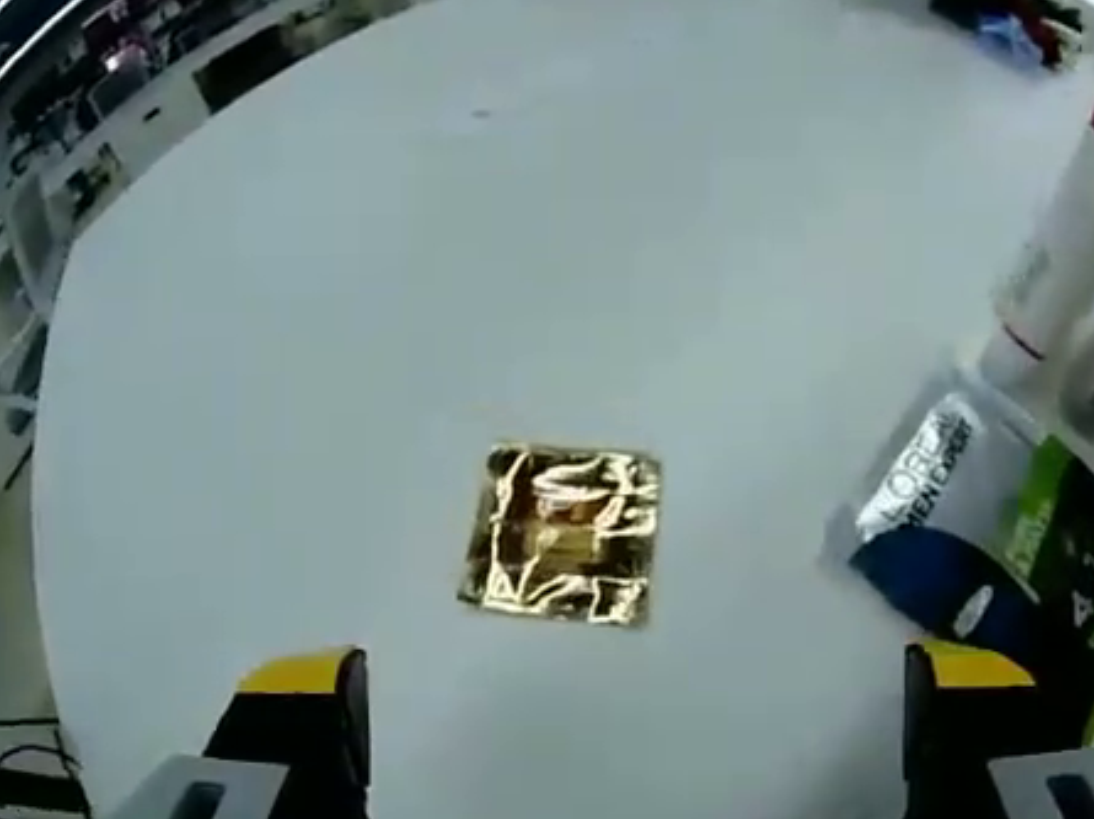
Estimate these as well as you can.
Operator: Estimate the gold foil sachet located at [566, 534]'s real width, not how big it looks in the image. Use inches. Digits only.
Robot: 2.5
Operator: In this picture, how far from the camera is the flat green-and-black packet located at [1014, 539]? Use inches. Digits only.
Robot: 6.2
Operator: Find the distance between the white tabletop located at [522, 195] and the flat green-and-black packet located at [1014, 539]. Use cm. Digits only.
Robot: 29.8
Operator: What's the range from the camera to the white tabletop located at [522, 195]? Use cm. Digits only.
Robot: 27.3
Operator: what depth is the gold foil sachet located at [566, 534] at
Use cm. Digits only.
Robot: 17.7
